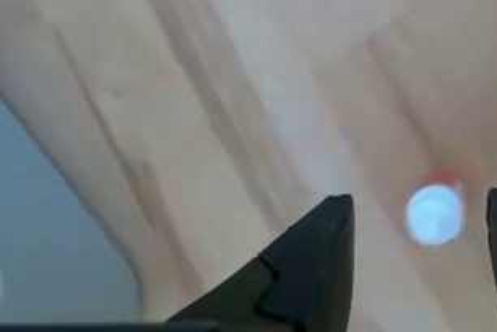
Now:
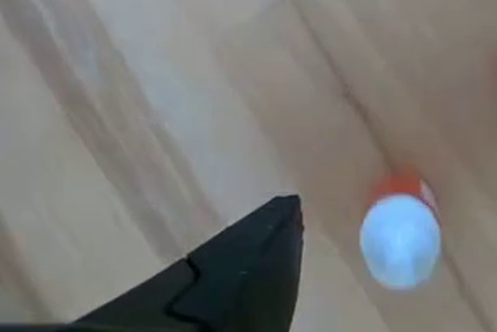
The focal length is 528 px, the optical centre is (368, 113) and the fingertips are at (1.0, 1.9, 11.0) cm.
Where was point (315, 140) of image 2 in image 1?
[382, 144]
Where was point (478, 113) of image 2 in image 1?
out of view
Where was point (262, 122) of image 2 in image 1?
[344, 130]
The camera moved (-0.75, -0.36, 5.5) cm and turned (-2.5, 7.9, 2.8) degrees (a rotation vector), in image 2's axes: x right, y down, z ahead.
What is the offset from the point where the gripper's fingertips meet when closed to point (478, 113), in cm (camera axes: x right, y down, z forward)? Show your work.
Same point in image 1: out of view, so can't triangulate
Estimated depth ~ 14.5 cm
Right of the camera = (x - centre x) * depth / focal length = (478 - 368) * 14.5 / 528 = 3.0 cm
Down from the camera = (y - centre y) * depth / focal length = (113 - 113) * 14.5 / 528 = 0.0 cm
From the fingertips = (right, down, depth) - fingertips = (3.0, 0.0, 14.5) - (1.0, 1.9, 11.0) = (2.0, -1.9, 3.5) cm
Would the fingertips close on that exact spot? no
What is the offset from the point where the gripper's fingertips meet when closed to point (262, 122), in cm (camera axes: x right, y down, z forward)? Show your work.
Same point in image 1: (344, 130)
Lens distortion: small, but the shift is too small to rely on once the turn is undone
Estimated depth ~ 14.9 cm
Right of the camera = (x - centre x) * depth / focal length = (262 - 368) * 14.9 / 528 = -3.0 cm
Down from the camera = (y - centre y) * depth / focal length = (122 - 113) * 14.9 / 528 = 0.3 cm
From the fingertips = (right, down, depth) - fingertips = (-3.0, 0.3, 14.9) - (1.0, 1.9, 11.0) = (-4.0, -1.6, 3.9) cm
Would the fingertips close on that exact spot? no
